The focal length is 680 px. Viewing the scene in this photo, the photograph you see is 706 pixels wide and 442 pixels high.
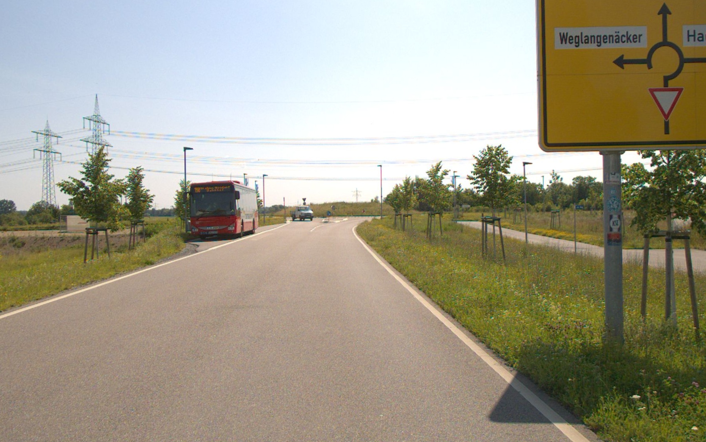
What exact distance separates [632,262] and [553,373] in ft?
73.9

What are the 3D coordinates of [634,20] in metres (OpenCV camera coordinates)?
(3.29, -2.24, 8.01)

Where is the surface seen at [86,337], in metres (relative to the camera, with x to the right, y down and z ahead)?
(-3.18, 1.32, 8.12)

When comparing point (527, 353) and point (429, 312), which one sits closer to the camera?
point (527, 353)

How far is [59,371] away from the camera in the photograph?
21.0 ft

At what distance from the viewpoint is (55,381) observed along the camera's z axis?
6.08 meters

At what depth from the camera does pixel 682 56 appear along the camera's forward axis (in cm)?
872

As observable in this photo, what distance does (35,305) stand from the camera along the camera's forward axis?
35.4 ft

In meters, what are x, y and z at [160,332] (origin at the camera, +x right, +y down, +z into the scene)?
(-2.41, 1.33, 8.52)

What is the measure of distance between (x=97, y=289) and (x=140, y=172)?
25.5m

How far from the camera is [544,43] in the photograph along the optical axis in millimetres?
8684

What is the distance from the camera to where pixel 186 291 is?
12773 mm

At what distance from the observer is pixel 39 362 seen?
684 centimetres

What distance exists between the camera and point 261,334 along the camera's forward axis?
8.38 meters

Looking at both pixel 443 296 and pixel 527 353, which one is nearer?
pixel 527 353

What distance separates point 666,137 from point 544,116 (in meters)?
1.55

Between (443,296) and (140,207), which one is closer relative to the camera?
(443,296)

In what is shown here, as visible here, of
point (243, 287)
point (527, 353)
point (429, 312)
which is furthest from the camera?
point (243, 287)

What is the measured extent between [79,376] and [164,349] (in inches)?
53.9

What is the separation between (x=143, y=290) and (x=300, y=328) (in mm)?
5022

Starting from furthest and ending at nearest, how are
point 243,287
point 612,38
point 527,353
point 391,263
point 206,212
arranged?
point 206,212 > point 391,263 > point 243,287 > point 612,38 > point 527,353

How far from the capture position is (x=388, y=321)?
9505mm

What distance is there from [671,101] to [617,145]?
0.88 metres
